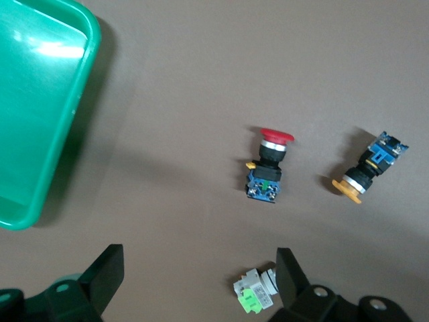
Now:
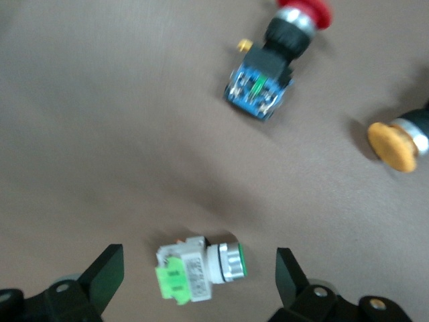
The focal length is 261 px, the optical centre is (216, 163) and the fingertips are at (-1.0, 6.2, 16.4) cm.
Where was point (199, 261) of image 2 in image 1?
[261, 286]
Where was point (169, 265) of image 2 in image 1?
[244, 294]
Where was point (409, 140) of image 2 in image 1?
[353, 188]
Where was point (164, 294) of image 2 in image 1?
[246, 310]
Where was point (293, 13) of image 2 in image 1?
[272, 143]
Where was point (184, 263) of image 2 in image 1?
[252, 290]
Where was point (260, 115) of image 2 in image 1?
[271, 199]
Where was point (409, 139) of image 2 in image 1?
[353, 188]
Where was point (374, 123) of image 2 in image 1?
[333, 180]
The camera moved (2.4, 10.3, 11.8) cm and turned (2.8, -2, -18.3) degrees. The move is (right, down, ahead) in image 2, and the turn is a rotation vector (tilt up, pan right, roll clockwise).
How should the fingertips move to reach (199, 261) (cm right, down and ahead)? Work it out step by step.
Match in image 1: (261, 286)
Lens distortion: small
Corrected for the turn = (261, 286) rotated by (-2.8, 2, 18.3) degrees = (227, 312)
Parallax in y = 312 − 261 = 51 px
Pixels from centre = 312 − 163 = 149 px
Depth = (focal length × move down − pixels from centre × move ahead) / parallax = (261 × 10.3 − 149 × 11.8) / 51 = (2688.3 − 1758.2) / 51 = 930.1 / 51 = 18.2 cm
Right of the camera = (x − centre x) × depth / focal length = (199 − 216) × 18.2 / 261 = -1.2 cm
Down from the camera = (y − centre y) × depth / focal length = (261 − 163) × 18.2 / 261 = 6.8 cm
Offset = (right, down, depth) − fingertips = (-1.2, 6.8, 18.2) − (-1.0, 6.2, 16.4) = (-0.2, 0.6, 1.8) cm
If I closed now, would that point be between the fingertips? no
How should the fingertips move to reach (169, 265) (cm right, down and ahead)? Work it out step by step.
Match in image 1: (244, 294)
Lens distortion: small
Corrected for the turn = (244, 294) rotated by (-2.8, 2, 18.3) degrees = (208, 314)
Parallax in y = 314 − 265 = 49 px
Pixels from centre = 314 − 163 = 151 px
Depth = (focal length × move down − pixels from centre × move ahead) / parallax = (261 × 10.3 − 151 × 11.8) / 49 = (2688.3 − 1781.8) / 49 = 906.5 / 49 = 18.5 cm
Right of the camera = (x − centre x) × depth / focal length = (169 − 216) × 18.5 / 261 = -3.3 cm
Down from the camera = (y − centre y) × depth / focal length = (265 − 163) × 18.5 / 261 = 7.2 cm
Offset = (right, down, depth) − fingertips = (-3.3, 7.2, 18.5) − (-1.0, 6.2, 16.4) = (-2.3, 1.0, 2.1) cm
If I closed now, would that point be between the fingertips? no
